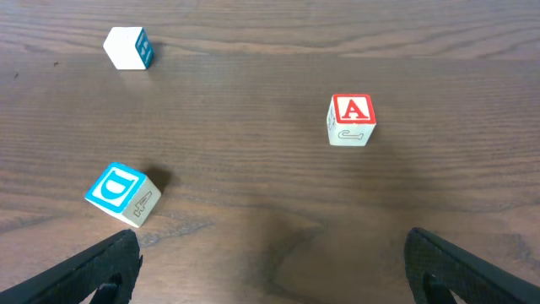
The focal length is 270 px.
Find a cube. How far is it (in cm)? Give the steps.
Position in the image: (126, 45)
Opposite edges: (128, 27), (128, 69)
Size in pixels = 69 − 27 = 42 px
True size ≈ 4.0 cm
Depth = focal length × true size / size in pixels = 270 × 4.0 / 42 = 25.7 cm
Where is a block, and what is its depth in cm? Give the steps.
Position in the image: (124, 194)
Opposite edges: (100, 177), (150, 210)
Size in pixels = √((150 − 100)² + (210 − 177)²) = 60 px
True size ≈ 3.9 cm
Depth = focal length × true size / size in pixels = 270 × 3.9 / 60 = 17.6 cm
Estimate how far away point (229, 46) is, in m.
0.29
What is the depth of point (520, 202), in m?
0.20
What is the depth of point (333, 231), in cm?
18.9
